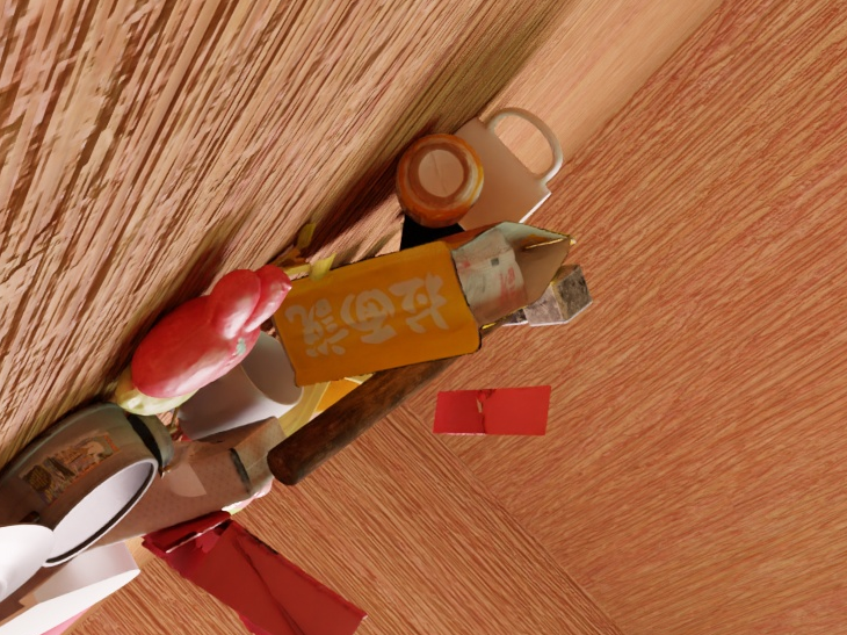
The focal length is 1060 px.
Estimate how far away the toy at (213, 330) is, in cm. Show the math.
Opposite edges: (113, 400), (289, 277)
Real span ≈ 12.1 cm
Span in the image = √((289 − 113)² + (400 − 277)²) = 215 px
Depth = focal length × real span / span in the image = 1060 × 12.1 / 215 = 59.7 cm
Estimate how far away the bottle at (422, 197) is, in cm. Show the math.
Opposite edges: (439, 133), (439, 227)
Real span ≈ 7.1 cm
Span in the image = 227 − 133 = 94 px
Depth = focal length × real span / span in the image = 1060 × 7.1 / 94 = 80.1 cm
